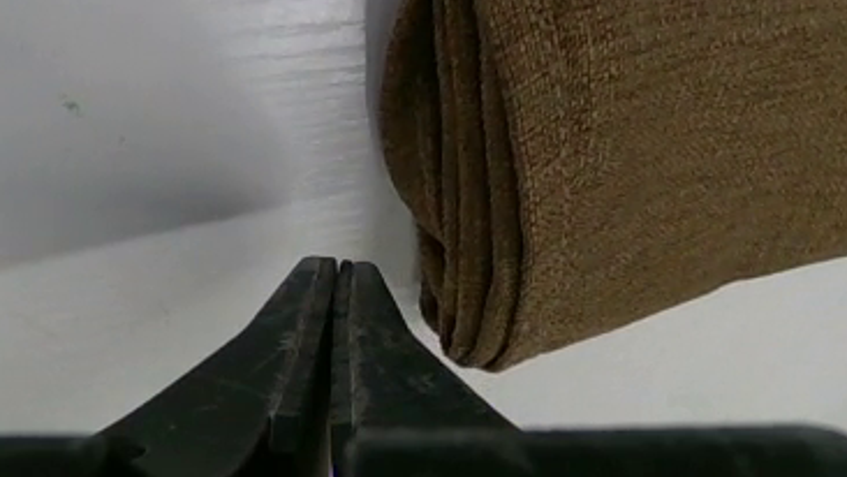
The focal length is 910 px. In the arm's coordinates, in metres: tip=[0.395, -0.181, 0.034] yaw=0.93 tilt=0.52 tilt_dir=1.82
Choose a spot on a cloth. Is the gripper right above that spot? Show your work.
Cloth: pixel (651, 105)
Where the gripper would land: (302, 215)
Offset right in the picture: about 0.051 m
Offset up in the picture: about 0.025 m
Picture right, in the arm's axes = (cos(yaw), sin(yaw)) = (cos(0.93), sin(0.93)) = (0.598, 0.802)
Picture up, in the arm's axes = (-sin(yaw), cos(yaw)) = (-0.802, 0.598)
Move = offset right * picture right + offset up * picture up = 0.051 * (0.598, 0.802) + 0.025 * (-0.802, 0.598) = (0.010, 0.056) m
Goal = tip + move = (0.395, -0.181) + (0.010, 0.056) = (0.405, -0.125) m
Distance to move = sqrt(0.010^2 + 0.056^2) = 0.057 m
Lined up (within 0.02 m)? 0.057 >= 0.02, so no
